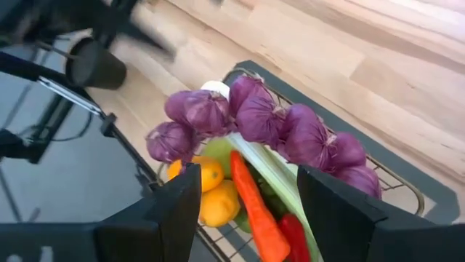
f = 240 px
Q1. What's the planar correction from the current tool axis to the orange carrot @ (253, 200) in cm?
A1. right 1.7 and down 12.2

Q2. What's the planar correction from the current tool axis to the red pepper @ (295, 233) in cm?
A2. right 6.8 and down 16.1

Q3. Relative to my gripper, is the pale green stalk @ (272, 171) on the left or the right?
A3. right

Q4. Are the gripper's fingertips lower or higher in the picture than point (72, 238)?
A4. higher

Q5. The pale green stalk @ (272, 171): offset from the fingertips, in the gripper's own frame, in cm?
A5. right 3.8, down 8.4 and forward 14.9

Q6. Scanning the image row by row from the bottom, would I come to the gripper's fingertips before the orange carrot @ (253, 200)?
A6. no

